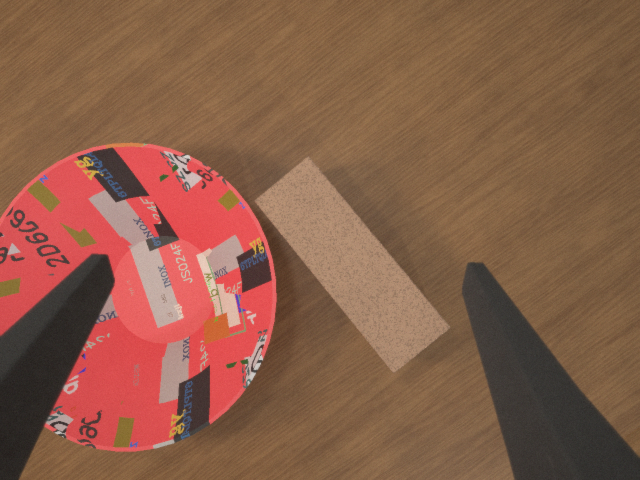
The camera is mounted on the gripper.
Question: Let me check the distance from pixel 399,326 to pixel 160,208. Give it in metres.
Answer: 0.225

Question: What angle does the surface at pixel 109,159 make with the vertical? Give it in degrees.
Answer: 34

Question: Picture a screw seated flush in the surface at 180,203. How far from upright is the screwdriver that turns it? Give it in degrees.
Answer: 48

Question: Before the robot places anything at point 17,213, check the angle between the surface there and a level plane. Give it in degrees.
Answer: 57

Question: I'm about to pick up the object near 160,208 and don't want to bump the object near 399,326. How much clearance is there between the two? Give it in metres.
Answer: 0.008

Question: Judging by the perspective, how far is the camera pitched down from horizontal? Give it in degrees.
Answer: 85

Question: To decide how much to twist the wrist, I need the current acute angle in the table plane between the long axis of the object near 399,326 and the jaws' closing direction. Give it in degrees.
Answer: 50

